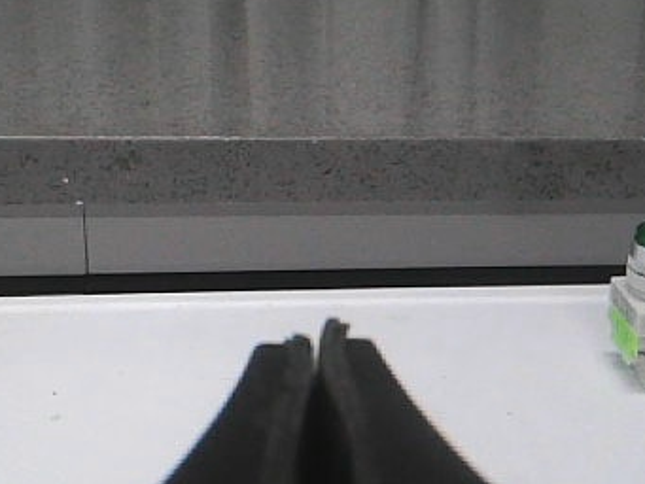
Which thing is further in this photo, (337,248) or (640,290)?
(337,248)

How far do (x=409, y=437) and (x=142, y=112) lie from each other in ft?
1.52

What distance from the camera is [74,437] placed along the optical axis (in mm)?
416

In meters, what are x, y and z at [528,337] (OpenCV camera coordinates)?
(0.111, 0.051, 0.507)

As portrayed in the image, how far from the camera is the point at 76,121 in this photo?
0.51 metres

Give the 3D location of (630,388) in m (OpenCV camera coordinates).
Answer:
(0.152, 0.072, 0.468)

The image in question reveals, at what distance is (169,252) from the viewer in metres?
0.54

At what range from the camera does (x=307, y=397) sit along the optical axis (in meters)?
0.11

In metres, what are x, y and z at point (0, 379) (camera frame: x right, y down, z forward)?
(-0.155, 0.066, 0.453)

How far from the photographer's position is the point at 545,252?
0.56 metres

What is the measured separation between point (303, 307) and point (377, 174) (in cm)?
8.6

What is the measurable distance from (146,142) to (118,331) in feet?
0.34

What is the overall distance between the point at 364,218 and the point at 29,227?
189mm

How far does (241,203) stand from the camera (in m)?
0.51

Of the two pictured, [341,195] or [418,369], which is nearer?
[418,369]

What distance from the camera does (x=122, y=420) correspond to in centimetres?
42.9

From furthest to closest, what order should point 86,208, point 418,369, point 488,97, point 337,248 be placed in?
point 488,97
point 337,248
point 86,208
point 418,369

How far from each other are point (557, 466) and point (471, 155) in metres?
0.18

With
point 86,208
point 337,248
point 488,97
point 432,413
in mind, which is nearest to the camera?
point 432,413

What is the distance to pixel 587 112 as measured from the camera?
22.19 inches

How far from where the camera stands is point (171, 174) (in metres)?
0.50

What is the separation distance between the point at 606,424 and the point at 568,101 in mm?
227

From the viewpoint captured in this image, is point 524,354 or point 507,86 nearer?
point 524,354
